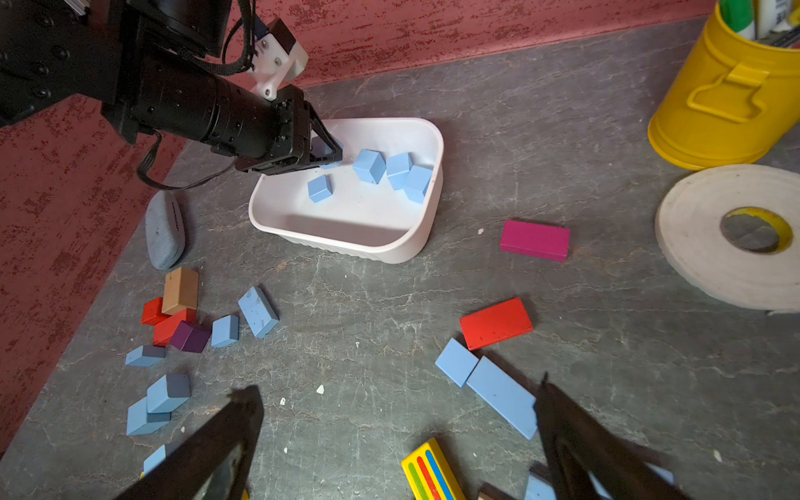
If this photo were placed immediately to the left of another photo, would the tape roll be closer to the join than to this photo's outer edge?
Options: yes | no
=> yes
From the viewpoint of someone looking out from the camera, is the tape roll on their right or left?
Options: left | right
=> right
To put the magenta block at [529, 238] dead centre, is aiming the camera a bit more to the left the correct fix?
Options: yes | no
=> no
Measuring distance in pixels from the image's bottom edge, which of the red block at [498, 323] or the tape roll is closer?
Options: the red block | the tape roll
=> the red block
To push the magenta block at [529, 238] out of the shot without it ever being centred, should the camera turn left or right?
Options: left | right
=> left
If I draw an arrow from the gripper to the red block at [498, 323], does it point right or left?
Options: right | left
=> right
